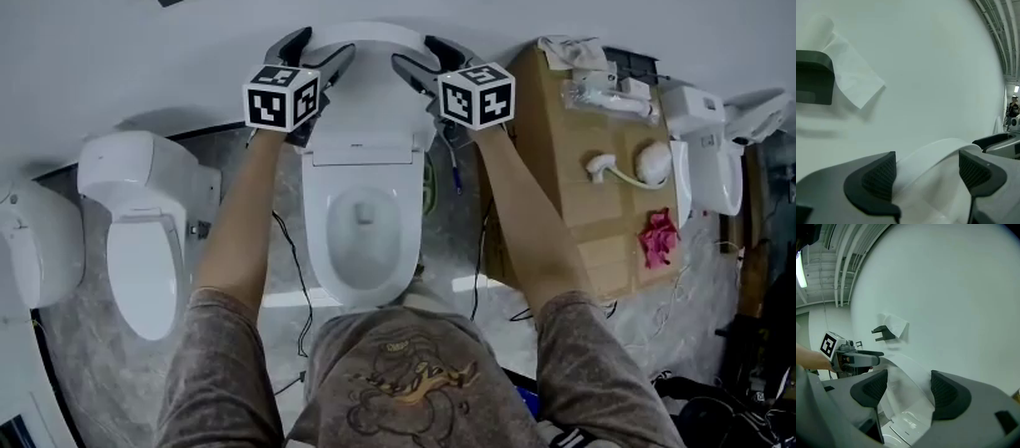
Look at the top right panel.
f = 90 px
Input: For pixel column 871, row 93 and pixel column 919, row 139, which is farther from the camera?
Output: pixel column 919, row 139
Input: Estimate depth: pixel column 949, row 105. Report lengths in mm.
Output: 408 mm
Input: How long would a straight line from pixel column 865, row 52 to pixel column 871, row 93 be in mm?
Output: 124 mm
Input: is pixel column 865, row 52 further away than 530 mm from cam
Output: no
